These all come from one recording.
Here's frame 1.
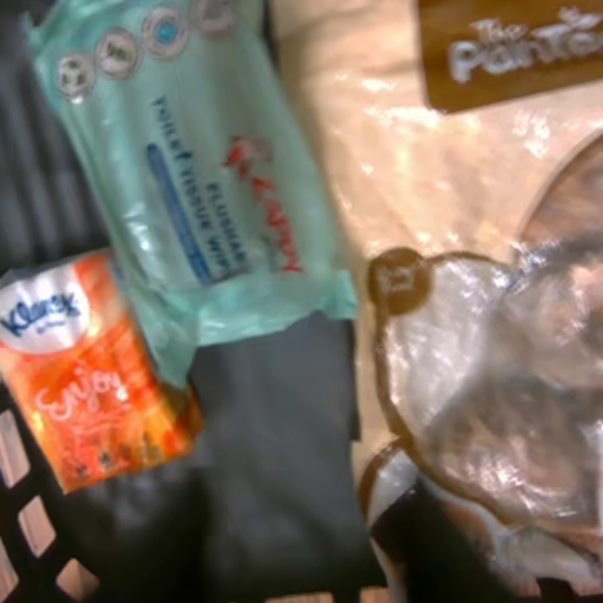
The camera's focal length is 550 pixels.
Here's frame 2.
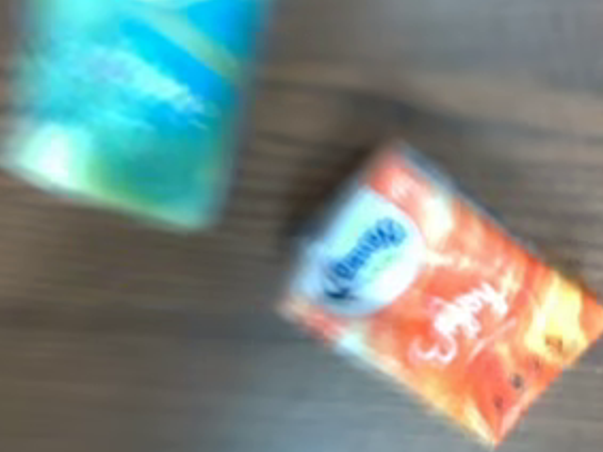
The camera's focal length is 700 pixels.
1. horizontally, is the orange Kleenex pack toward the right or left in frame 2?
right
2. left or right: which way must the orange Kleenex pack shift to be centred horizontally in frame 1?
right
